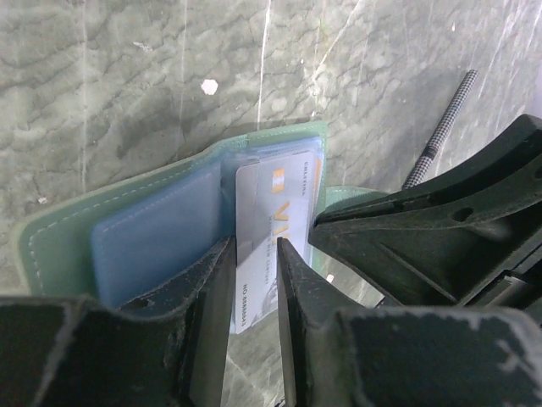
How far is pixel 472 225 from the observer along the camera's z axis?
13.9 centimetres

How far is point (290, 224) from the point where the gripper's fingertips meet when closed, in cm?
2.9

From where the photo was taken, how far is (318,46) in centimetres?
17.2

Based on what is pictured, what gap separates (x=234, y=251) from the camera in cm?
14.5

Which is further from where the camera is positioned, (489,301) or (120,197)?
(489,301)

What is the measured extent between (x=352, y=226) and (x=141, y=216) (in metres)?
0.106

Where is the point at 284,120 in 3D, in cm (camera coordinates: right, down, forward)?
(0.7, -4.4, 17.1)

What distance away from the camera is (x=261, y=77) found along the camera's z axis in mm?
154

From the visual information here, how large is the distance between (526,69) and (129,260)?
0.490 metres

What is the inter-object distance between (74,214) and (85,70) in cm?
4.9

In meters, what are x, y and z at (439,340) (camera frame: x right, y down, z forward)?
(0.018, 0.014, 0.035)

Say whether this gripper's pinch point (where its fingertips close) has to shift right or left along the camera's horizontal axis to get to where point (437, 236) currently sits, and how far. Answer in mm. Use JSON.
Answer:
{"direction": "right", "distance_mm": 78}

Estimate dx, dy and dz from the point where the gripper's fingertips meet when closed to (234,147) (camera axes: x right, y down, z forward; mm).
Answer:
(-18, -46, 6)

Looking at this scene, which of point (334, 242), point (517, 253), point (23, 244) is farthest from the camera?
point (334, 242)

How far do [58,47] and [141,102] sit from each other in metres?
0.030

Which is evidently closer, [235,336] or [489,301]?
[489,301]

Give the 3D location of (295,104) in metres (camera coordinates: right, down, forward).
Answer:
(0.013, -0.053, 0.173)

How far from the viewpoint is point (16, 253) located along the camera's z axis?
11.1cm

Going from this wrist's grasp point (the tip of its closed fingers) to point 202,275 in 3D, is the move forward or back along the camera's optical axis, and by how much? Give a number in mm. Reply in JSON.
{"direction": "back", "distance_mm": 39}

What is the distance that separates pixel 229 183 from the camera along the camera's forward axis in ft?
0.457

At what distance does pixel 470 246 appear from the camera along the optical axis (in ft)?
0.497

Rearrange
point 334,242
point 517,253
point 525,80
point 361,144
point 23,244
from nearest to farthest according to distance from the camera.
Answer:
point 23,244 < point 517,253 < point 334,242 < point 361,144 < point 525,80

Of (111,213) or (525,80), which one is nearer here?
(111,213)

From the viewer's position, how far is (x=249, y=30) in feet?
0.471

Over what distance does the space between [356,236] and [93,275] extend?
0.405 feet

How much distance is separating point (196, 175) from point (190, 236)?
0.081 feet

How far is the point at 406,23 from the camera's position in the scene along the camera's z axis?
0.215 meters
